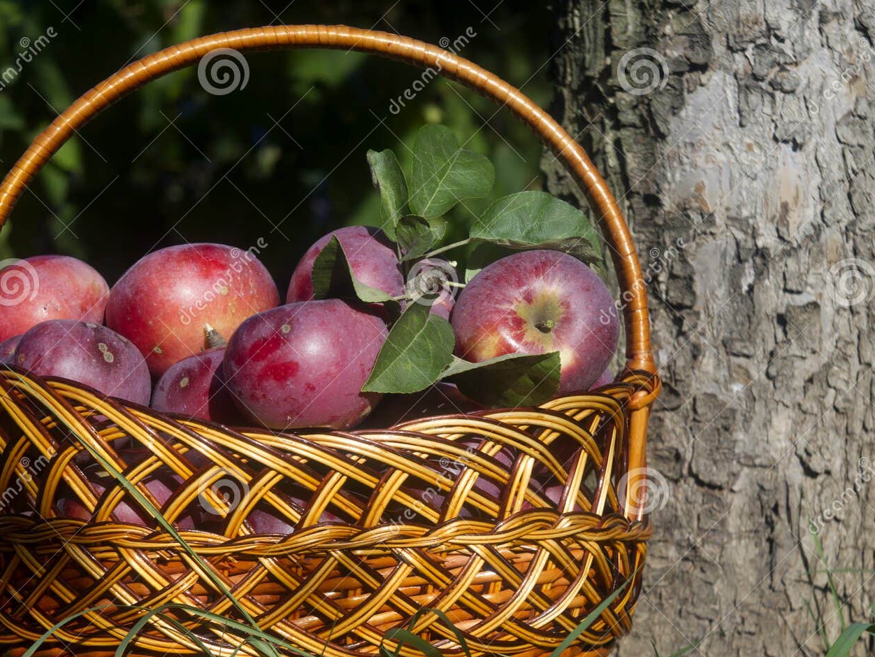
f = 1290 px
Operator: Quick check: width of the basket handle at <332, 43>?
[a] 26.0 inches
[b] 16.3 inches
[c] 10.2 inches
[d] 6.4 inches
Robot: [c]
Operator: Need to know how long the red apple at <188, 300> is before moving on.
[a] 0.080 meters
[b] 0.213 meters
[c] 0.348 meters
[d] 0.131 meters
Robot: [a]
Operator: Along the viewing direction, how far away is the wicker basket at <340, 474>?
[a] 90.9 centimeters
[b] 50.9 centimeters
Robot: [b]
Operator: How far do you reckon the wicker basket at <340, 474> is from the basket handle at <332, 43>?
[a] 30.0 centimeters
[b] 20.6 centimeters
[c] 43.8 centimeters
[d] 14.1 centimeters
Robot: [b]
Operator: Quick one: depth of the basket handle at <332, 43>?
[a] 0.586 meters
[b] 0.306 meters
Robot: [a]
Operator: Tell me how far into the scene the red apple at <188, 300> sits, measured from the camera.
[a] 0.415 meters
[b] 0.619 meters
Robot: [b]
